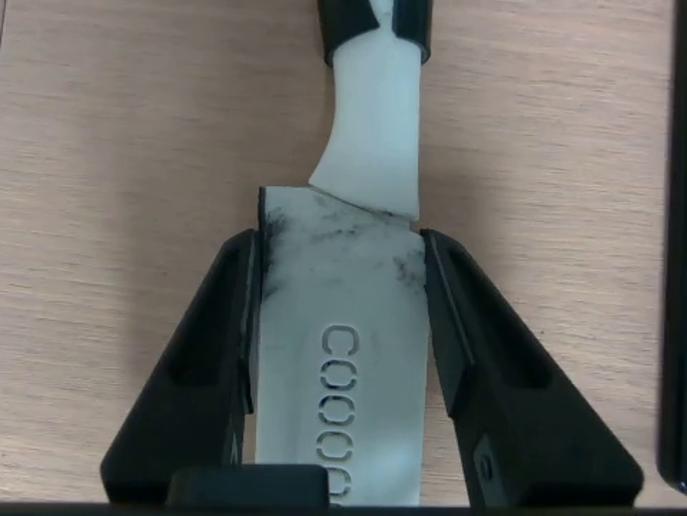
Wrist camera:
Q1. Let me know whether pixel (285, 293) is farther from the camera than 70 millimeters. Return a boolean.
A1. true

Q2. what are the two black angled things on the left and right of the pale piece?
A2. They're the gripper's fingers.

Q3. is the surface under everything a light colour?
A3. Yes, it's light

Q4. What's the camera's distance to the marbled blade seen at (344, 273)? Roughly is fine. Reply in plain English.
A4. I'd say 119 millimeters.

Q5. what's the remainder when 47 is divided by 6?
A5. The remainder is 5, since 6 times 7 is 42.

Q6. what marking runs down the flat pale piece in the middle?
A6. A column of rounded, letter-like shapes

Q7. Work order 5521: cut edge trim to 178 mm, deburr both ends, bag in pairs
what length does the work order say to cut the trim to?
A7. The trim should be cut to 178 mm.

